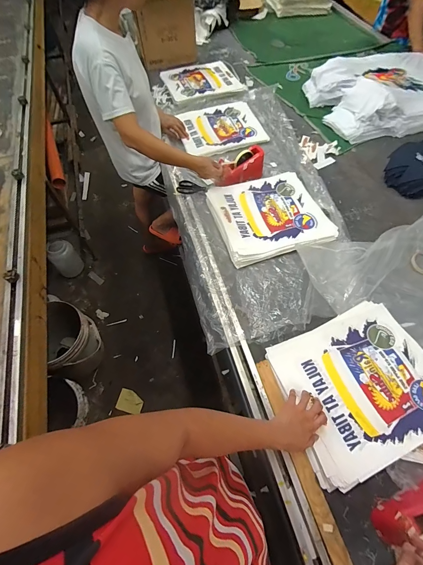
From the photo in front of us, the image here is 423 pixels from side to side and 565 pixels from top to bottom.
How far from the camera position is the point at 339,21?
1.85 meters

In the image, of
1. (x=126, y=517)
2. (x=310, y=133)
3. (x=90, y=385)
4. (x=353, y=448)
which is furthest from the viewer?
(x=90, y=385)

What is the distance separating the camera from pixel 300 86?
1.51m

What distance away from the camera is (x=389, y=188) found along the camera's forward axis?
3.645ft

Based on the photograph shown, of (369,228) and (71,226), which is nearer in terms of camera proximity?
(369,228)

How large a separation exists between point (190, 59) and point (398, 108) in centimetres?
116.2

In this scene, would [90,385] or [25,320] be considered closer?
[25,320]

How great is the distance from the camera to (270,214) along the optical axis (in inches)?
39.87

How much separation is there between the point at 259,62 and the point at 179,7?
1.691 feet

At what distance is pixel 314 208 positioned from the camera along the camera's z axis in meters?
1.03

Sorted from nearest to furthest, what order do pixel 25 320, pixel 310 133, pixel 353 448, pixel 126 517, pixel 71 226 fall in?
1. pixel 126 517
2. pixel 353 448
3. pixel 25 320
4. pixel 310 133
5. pixel 71 226

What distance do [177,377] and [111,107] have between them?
1261 mm

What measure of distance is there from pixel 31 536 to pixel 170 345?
1485 millimetres

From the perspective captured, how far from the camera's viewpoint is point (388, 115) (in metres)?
1.23

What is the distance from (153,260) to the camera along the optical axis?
1902mm

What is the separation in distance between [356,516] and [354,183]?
1.08 m

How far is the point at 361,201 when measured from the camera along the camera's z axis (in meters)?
1.08

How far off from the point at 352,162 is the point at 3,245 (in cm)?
139.5

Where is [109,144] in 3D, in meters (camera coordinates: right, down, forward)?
(-0.412, -0.557, 1.106)

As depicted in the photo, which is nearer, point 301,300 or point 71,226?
point 301,300

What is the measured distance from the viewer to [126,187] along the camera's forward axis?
2.27 m

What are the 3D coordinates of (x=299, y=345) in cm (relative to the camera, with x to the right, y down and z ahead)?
(25.0, 17.9, 77.3)

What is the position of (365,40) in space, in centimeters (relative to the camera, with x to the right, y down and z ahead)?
(98.6, -154.4, 174.9)
